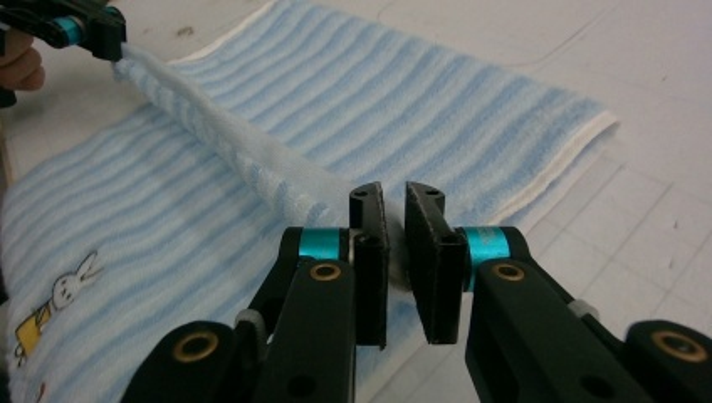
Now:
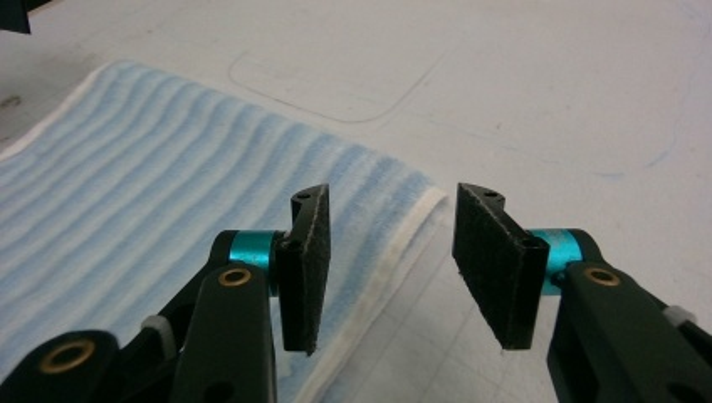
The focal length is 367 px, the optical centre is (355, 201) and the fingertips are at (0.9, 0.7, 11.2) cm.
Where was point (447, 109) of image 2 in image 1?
[607, 60]
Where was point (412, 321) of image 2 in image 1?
[575, 228]
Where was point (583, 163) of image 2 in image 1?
out of view
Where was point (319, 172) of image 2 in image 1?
[488, 92]
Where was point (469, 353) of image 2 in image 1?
[635, 260]
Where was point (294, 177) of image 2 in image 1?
[462, 95]
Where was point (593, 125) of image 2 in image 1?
out of view
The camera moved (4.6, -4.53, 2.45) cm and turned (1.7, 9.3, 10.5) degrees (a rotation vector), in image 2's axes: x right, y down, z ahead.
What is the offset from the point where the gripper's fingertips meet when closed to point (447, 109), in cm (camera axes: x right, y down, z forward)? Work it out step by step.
In image 1: (607, 60)
Lens distortion: small
Without the rotation = (607, 60) rotated by (-1.7, -9.3, -10.5) degrees = (500, 49)
Parallax in y = 49 - 109 = -60 px
Pixels from centre = 49 - 201 = -152 px
Depth = (focal length * move down - pixels from centre * move ahead) / parallax = (367 * (-4.53) - (-152) * 2.45) / (-60) = (-1662.51 - (-372.4)) / (-60) = -1290.11 / (-60) = 21.5 cm
Right of the camera = (x - centre x) * depth / focal length = (447 - 355) * 21.5 / 367 = 5.4 cm
Down from the camera = (y - centre y) * depth / focal length = (109 - 201) * 21.5 / 367 = -5.4 cm
Offset = (right, down, depth) - fingertips = (5.4, -5.4, 21.5) - (0.9, 0.7, 11.2) = (4.5, -6.1, 10.3) cm
Would closing now pinch that exact spot? no
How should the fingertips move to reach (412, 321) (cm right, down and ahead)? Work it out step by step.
In image 1: (575, 228)
Lens distortion: small
Without the rotation = (575, 228) rotated by (-1.7, -9.3, -10.5) degrees = (503, 204)
Parallax in y = 204 - 321 = -117 px
Pixels from centre = 204 - 201 = 3 px
Depth = (focal length * move down - pixels from centre * move ahead) / parallax = (367 * (-4.53) - 3 * 2.45) / (-117) = (-1662.51 - 7.35) / (-117) = -1669.86 / (-117) = 14.3 cm
Right of the camera = (x - centre x) * depth / focal length = (412 - 355) * 14.3 / 367 = 2.2 cm
Down from the camera = (y - centre y) * depth / focal length = (321 - 201) * 14.3 / 367 = 4.7 cm
Offset = (right, down, depth) - fingertips = (2.2, 4.7, 14.3) - (0.9, 0.7, 11.2) = (1.3, 4.0, 3.1) cm
Would closing now pinch that exact spot? no
